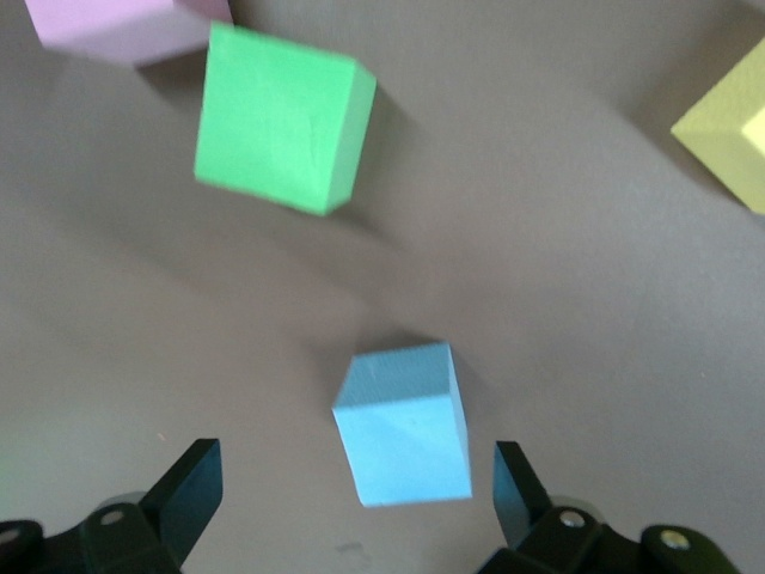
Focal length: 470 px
how far till the fingertips are even with the green block near (282, 123)
Answer in inches. Answer in JSON.

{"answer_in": 1.4}

Could you tell me the side and height adjustment to line the gripper up with the pink block near (118, 25) in inches? Answer in JSON. Use signs: + is left and up.

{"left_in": 3.9, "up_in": 6.6}

Alignment to the green block near (282, 123), two components please: lateral and vertical. Answer in inches. Answer in JSON. Use signs: + is left and up.

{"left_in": 1.3, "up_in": 5.0}

